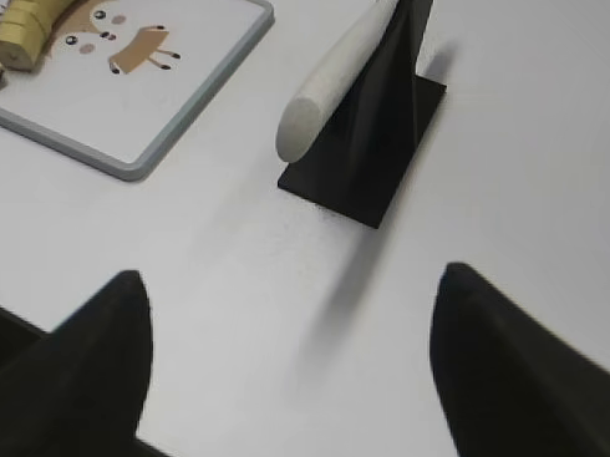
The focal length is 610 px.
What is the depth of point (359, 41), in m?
0.308
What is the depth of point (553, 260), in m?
0.413
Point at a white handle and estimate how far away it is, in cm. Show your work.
Location: (305, 115)
Edge pixels: (320, 62), (351, 83)
Apparent span = √((351 - 320)² + (83 - 62)²) = 37 px
Actual span ≈ 1.8 cm
Depth = focal length × actual span / apparent span = 610 × 1.8 / 37 = 29.7 cm
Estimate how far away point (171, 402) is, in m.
0.340
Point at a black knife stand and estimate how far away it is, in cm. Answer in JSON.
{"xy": [355, 164], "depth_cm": 41.6}
